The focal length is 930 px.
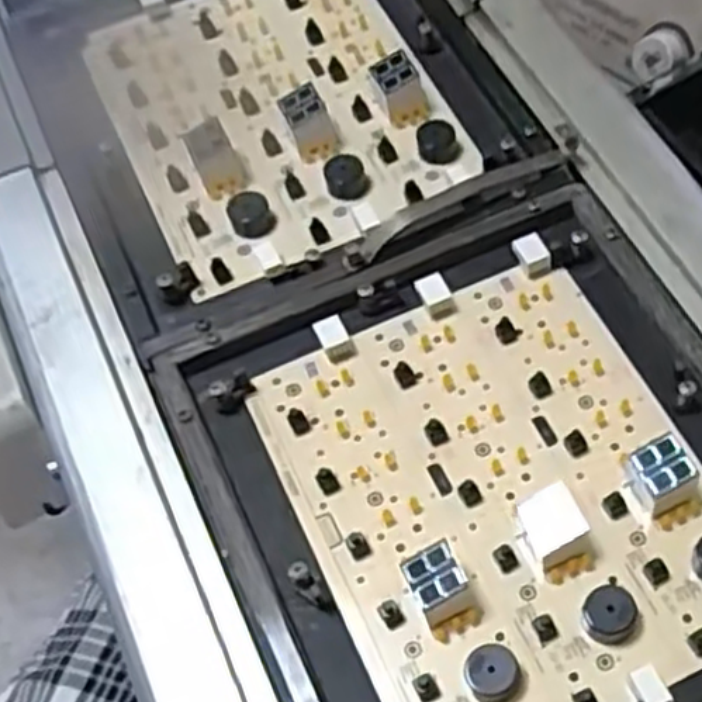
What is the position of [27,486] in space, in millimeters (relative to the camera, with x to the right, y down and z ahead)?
(-149, 66, 460)

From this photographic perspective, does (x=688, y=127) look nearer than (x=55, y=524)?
Yes

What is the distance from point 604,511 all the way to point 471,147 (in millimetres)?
227

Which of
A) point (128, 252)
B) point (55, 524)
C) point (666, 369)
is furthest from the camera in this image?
point (55, 524)

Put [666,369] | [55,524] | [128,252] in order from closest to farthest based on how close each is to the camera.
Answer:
[666,369] < [128,252] < [55,524]

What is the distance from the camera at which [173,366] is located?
0.452 meters

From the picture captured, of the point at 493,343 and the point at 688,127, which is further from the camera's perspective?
the point at 688,127

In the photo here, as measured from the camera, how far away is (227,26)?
603 mm

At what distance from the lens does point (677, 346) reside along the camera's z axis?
1.354 feet

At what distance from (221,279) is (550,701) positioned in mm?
266

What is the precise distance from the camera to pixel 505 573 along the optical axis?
0.371m

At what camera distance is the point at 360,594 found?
378 mm

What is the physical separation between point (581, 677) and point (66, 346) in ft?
0.932

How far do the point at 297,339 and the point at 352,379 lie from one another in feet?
0.112

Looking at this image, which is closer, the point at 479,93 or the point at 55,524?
the point at 479,93

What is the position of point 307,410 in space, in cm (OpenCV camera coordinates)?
(-1.9, 2.8, 43.7)

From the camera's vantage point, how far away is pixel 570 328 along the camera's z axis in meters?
0.434

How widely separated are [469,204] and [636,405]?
0.137m

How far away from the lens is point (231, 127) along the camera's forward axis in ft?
1.790

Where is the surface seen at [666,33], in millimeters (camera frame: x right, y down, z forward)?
(184, -183, 550)

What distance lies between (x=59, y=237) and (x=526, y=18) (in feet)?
0.919

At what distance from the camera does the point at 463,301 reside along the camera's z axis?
0.456 m

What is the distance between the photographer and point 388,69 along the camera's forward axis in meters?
0.527
